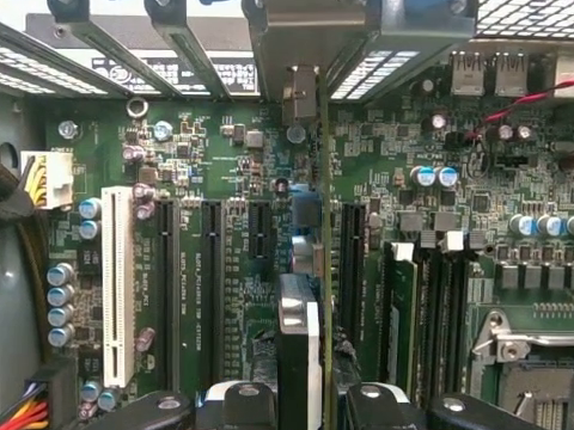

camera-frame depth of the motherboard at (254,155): 20.7 cm
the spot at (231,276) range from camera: 21.2 cm
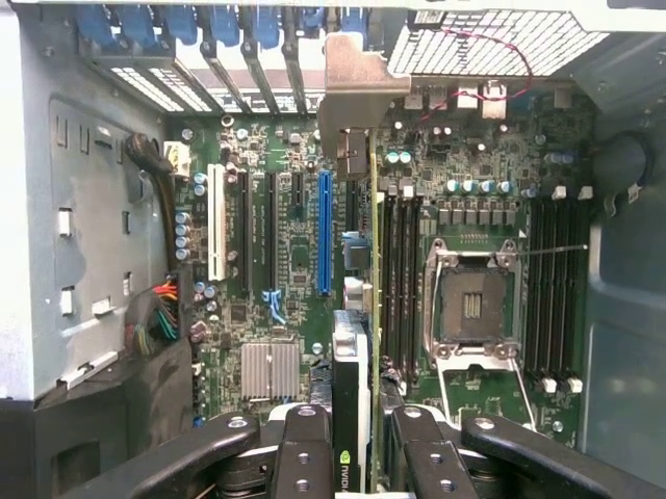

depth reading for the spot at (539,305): 32.1 cm
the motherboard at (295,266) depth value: 31.8 cm
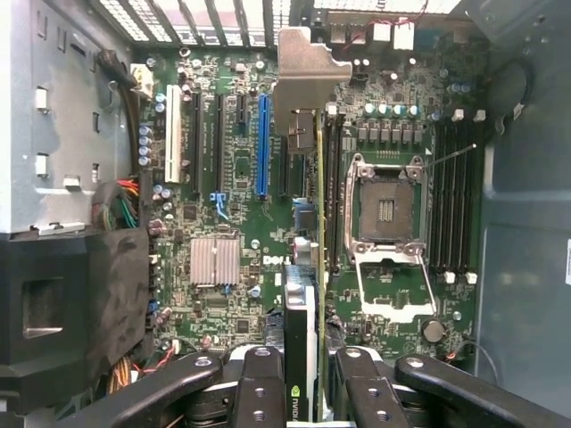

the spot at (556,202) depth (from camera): 24.3 cm
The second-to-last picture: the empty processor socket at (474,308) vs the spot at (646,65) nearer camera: the spot at (646,65)
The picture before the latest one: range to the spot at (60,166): 19.2 cm
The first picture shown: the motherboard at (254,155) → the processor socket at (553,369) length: 16.8 cm
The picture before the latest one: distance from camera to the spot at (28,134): 17.3 cm
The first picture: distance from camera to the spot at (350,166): 20.8 cm
